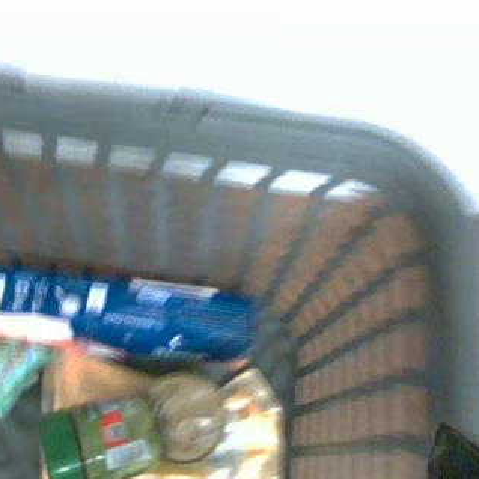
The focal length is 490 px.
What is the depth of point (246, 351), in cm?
41.6
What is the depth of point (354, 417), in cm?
32.3
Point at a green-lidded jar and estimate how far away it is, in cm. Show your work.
Location: (98, 436)
Endpoints: (46, 458), (157, 432)
Size in the image = sqrt((157 - 46)^2 + (458 - 432)^2) = 114 px
Physical size: about 9.1 cm
Depth = focal length * physical size / size in the image = 490 * 9.1 / 114 = 39.1 cm
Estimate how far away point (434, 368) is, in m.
0.246
